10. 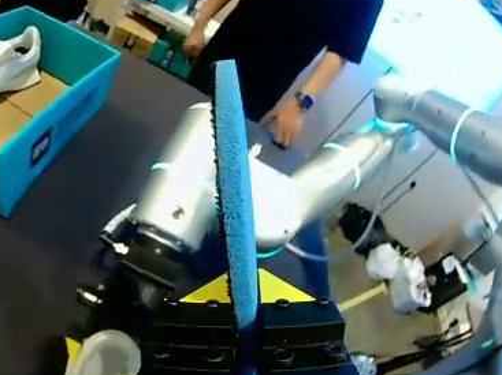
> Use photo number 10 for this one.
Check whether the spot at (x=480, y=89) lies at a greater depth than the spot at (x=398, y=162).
No
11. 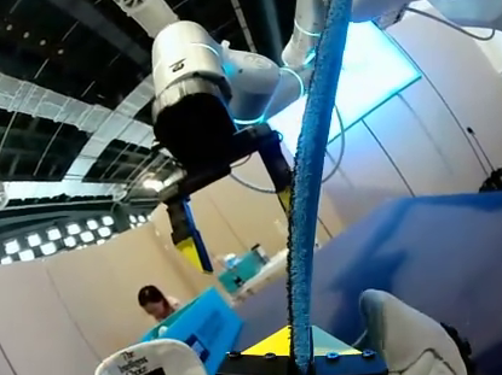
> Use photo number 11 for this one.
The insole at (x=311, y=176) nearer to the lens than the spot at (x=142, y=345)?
Yes
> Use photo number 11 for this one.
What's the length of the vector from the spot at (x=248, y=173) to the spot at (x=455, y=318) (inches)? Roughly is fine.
85
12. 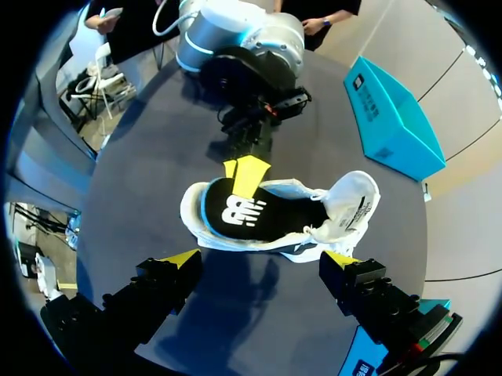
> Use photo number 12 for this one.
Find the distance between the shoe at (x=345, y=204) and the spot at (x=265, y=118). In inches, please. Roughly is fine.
5
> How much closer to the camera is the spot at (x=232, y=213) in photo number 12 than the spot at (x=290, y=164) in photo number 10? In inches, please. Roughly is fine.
30
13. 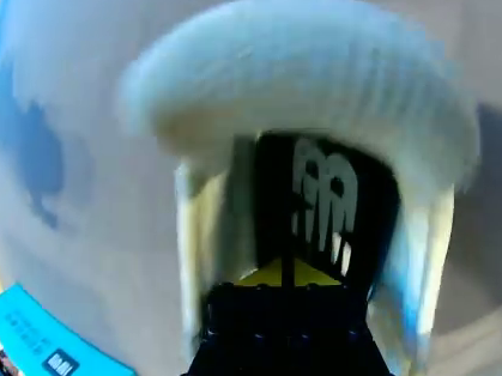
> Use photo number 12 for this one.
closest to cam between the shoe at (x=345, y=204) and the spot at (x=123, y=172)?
shoe at (x=345, y=204)
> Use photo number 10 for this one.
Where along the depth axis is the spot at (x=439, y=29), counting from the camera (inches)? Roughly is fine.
42
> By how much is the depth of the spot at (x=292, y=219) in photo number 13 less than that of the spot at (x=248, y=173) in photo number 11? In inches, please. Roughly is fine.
86
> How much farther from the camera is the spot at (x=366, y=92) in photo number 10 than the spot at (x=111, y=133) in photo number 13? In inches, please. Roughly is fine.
67
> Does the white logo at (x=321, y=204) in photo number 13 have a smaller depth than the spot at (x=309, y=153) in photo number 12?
Yes
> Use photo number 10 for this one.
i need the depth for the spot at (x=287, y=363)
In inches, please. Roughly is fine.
3
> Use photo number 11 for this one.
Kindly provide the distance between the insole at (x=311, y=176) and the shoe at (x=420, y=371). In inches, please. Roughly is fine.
4
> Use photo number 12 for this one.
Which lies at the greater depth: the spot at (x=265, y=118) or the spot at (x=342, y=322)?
spot at (x=342, y=322)
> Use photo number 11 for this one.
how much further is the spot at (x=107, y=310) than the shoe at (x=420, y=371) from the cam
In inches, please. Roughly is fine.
69
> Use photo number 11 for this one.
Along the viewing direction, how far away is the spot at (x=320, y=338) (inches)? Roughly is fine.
3
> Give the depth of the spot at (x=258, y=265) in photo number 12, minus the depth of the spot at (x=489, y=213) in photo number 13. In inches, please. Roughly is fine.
5
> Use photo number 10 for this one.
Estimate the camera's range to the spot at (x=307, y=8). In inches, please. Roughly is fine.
32
